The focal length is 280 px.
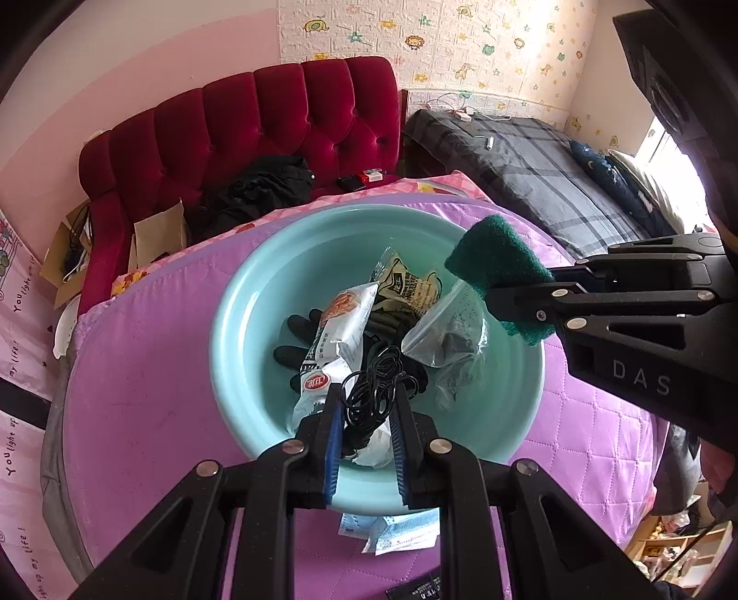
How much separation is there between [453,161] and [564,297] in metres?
1.122

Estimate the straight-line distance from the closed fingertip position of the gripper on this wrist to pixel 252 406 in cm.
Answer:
10.7

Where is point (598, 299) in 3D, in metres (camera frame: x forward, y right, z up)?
(0.079, 0.088, 0.007)

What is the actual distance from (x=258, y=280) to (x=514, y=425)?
0.241m

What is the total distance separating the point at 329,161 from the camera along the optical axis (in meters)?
0.940

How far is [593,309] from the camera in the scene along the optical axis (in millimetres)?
80

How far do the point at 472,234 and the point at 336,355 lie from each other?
5.25 inches

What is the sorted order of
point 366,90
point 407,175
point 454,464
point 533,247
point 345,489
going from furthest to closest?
point 407,175 → point 366,90 → point 533,247 → point 345,489 → point 454,464

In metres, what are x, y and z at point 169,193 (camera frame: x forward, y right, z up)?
(0.738, -0.672, 0.434)

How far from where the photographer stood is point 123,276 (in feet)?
1.247

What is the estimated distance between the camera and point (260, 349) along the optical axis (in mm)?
249

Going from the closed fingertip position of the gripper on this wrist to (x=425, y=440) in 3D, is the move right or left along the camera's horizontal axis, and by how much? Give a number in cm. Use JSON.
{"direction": "right", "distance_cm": 1.9}

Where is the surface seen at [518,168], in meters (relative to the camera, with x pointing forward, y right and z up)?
(0.894, 0.616, 0.601)

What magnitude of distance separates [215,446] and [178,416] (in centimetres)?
5.6

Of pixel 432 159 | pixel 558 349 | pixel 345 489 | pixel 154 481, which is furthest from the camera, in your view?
pixel 432 159

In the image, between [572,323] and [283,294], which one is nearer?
[572,323]

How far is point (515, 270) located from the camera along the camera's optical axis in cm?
11.9

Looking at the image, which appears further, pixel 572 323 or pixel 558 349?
pixel 558 349

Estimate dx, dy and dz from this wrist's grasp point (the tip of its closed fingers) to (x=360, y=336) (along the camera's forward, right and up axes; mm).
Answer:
(115, -3, 20)

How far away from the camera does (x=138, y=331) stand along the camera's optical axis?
0.285 m

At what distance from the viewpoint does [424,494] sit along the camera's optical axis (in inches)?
2.46

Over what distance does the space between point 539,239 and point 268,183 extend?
73.6 centimetres

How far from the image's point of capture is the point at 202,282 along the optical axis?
1.072ft

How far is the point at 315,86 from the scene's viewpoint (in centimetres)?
73.2

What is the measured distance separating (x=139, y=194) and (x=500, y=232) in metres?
1.084

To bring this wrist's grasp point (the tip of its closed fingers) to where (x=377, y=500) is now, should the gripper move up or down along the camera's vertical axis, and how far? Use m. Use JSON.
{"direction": "down", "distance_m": 0.076}

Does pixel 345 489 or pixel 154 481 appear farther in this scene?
pixel 154 481
